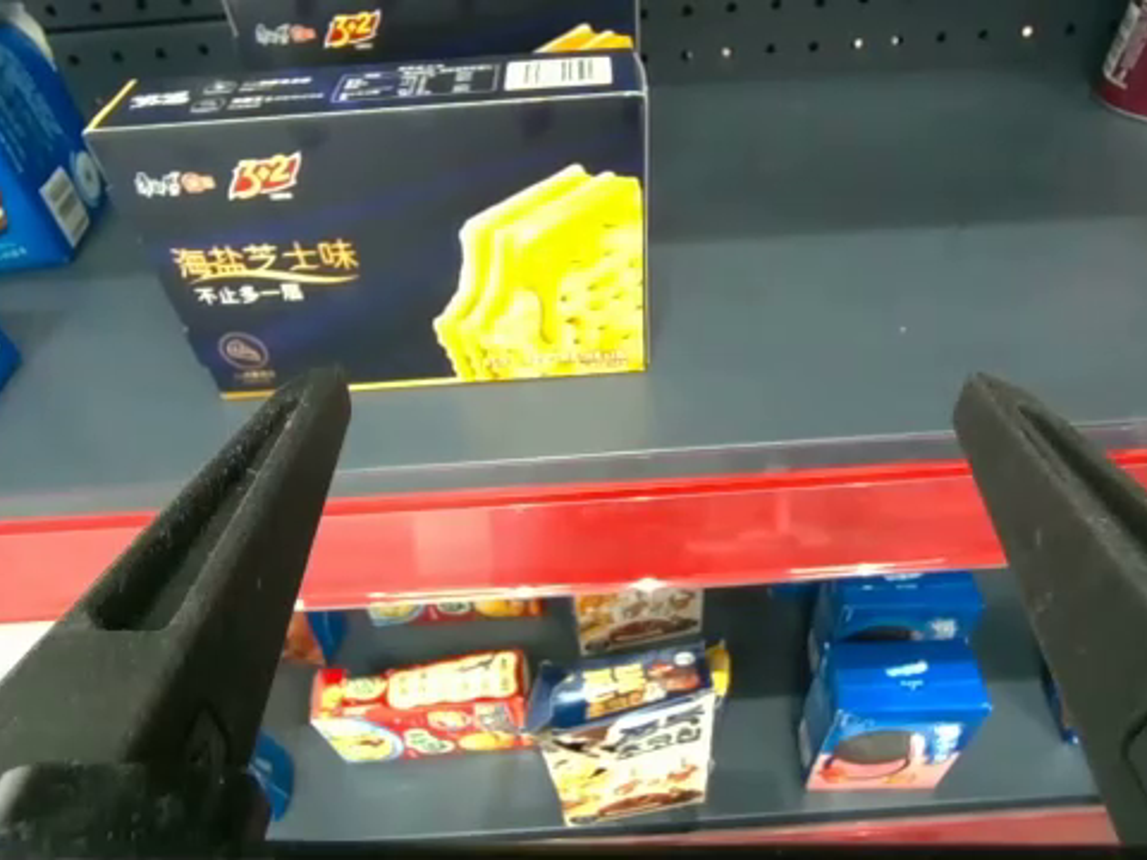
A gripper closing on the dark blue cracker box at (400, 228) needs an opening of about 10.6 centimeters.
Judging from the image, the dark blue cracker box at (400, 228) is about 15.7 centimeters long.
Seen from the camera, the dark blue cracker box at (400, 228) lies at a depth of 24.5 centimeters.
